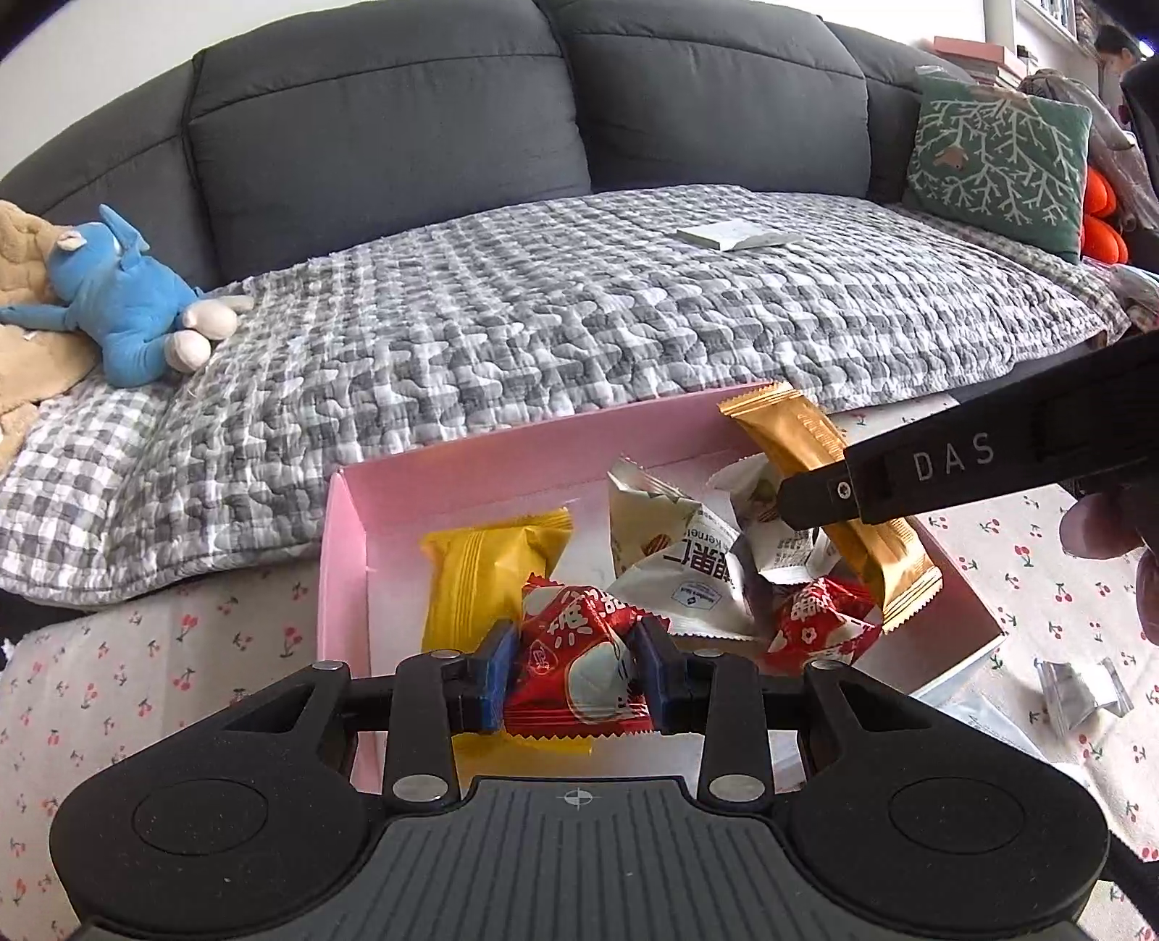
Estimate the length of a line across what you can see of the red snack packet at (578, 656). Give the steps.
Actual size ≈ 3.7 cm
Endpoints: (578, 586), (578, 735)
Size in the image = 735 − 586 = 149 px
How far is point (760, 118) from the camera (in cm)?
68.0
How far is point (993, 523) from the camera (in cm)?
26.0
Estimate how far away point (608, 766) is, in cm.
18.3
